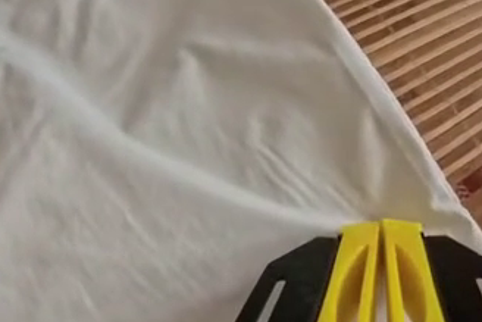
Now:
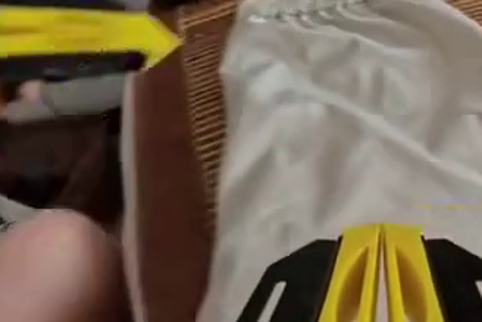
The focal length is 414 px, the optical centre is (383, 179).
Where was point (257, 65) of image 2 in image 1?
out of view
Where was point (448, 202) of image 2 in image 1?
[139, 211]
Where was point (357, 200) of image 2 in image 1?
[31, 219]
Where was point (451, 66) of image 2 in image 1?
out of view
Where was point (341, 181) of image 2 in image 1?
[16, 191]
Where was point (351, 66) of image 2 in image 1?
out of view
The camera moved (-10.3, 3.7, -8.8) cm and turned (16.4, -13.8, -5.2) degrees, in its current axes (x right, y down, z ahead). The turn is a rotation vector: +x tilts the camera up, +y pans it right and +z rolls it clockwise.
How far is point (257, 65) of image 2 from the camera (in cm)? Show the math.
In image 1: out of view, so can't triangulate
Depth ≈ 33.7 cm
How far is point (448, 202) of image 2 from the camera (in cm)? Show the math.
In image 1: (139, 211)
Lens distortion: too large to triangulate
Depth ≈ 25.0 cm
